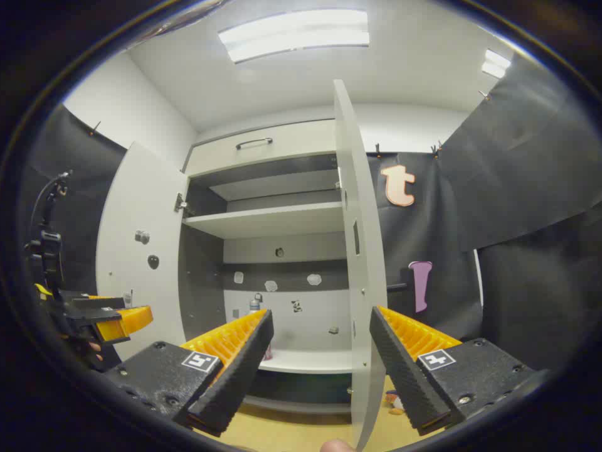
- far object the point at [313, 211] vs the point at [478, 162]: point at [478, 162]
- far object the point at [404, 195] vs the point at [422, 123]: point at [422, 123]
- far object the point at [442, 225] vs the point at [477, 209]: point at [442, 225]
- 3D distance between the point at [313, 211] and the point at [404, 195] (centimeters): 70.5
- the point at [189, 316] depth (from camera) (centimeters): 48.0
